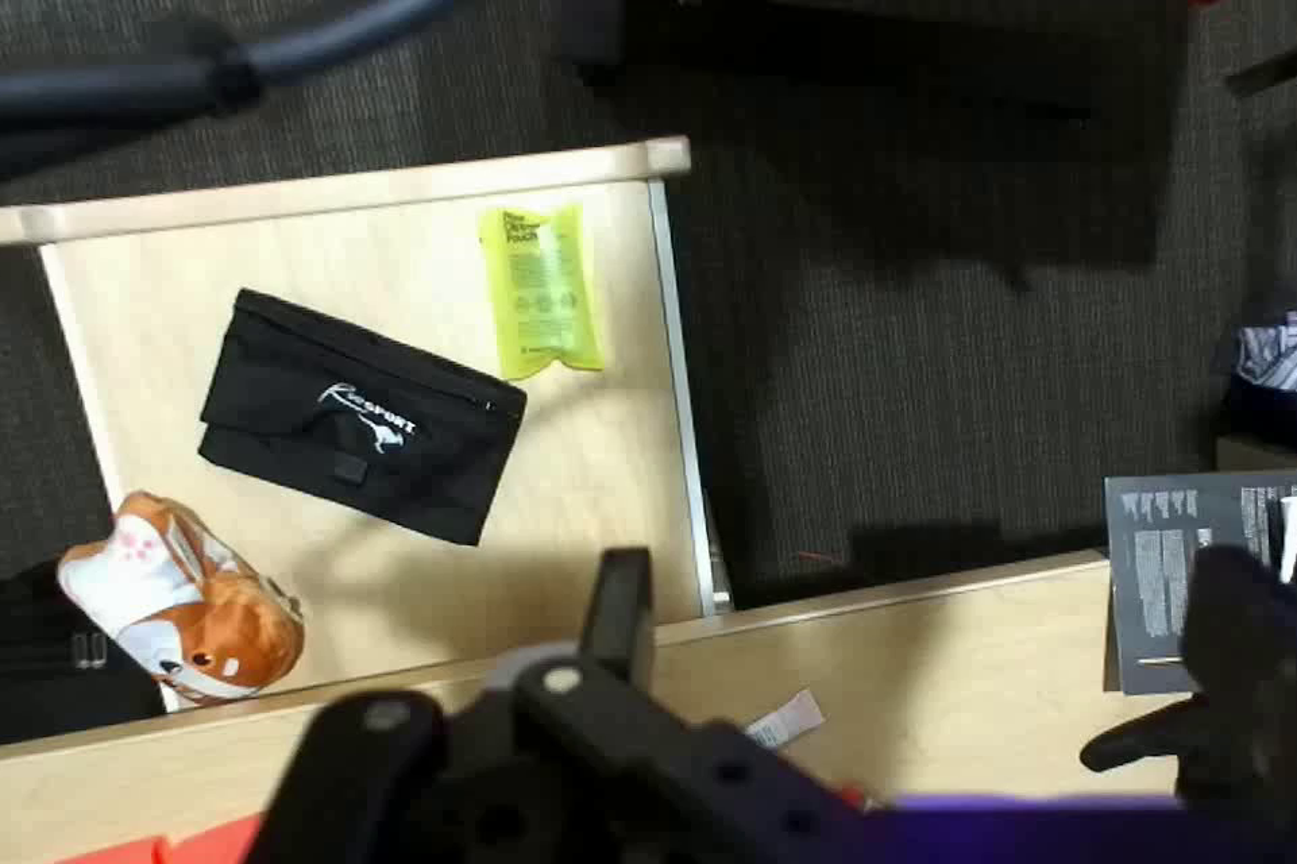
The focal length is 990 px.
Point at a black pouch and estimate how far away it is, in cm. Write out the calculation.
Position in the image: (347, 416)
Endpoints: (216, 370), (502, 467)
Size in the image = √((502 - 216)² + (467 - 370)²) = 302 px
True size ≈ 16.6 cm
Distance from the camera = focal length · true size / size in the image = 990 · 16.6 / 302 = 54.4 cm
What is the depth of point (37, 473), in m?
1.229
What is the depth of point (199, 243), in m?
0.559
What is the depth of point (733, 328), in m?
1.253
